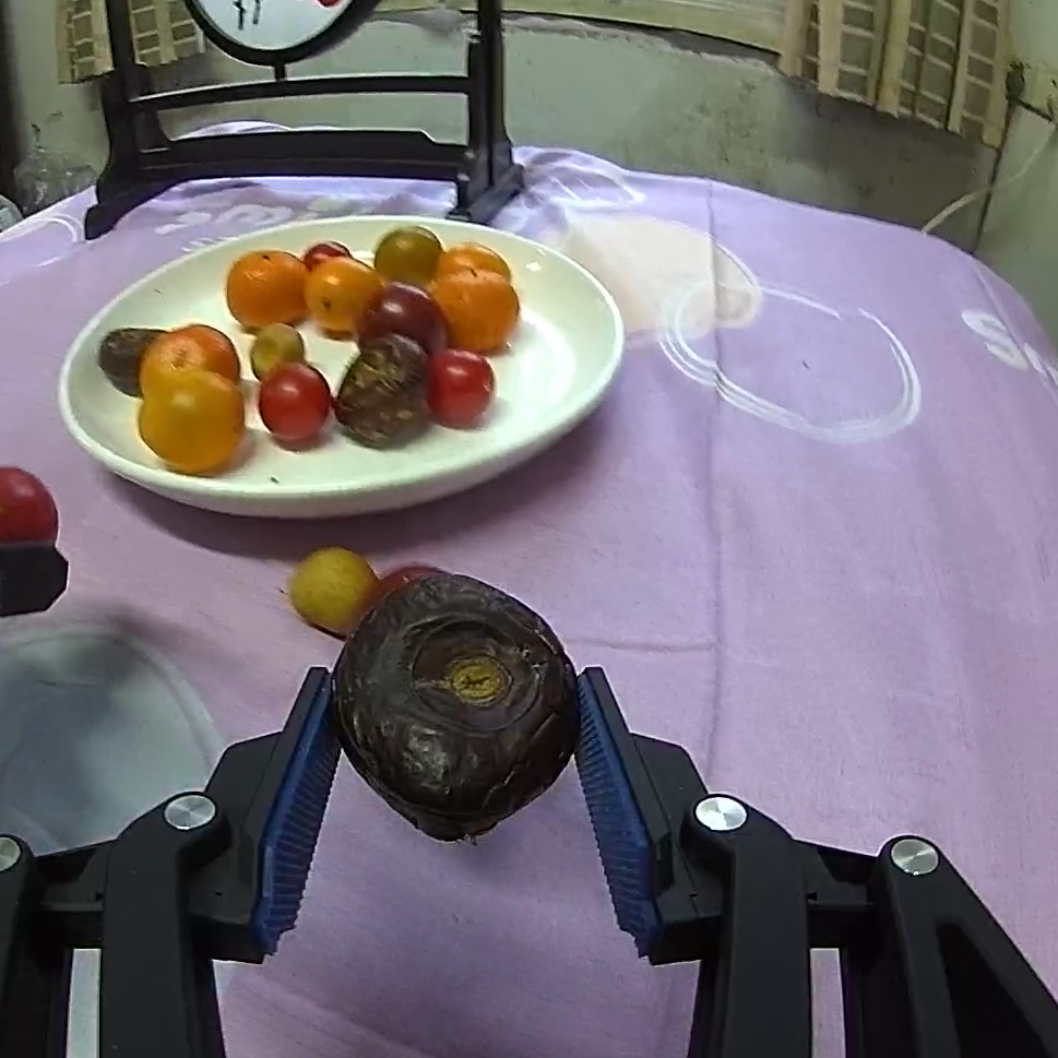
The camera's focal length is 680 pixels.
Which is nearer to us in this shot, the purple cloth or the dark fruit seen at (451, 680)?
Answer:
dark fruit
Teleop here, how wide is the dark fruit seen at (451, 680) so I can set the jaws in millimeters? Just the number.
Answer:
41
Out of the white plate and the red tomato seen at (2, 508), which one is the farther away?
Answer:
white plate
